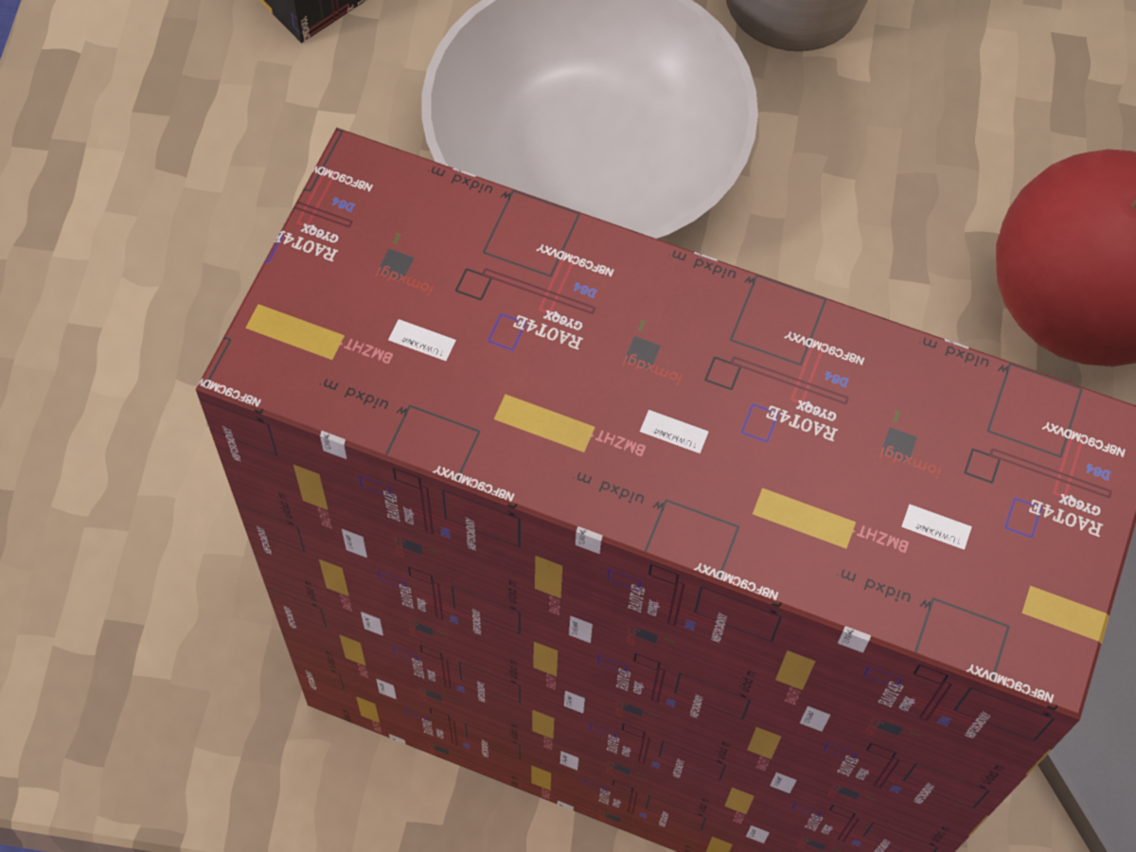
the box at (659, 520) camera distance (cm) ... 34.5
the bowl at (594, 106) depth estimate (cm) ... 63.0
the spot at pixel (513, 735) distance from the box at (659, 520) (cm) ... 15.6
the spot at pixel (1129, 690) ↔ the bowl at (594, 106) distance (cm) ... 25.6
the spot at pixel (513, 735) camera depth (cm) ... 48.4
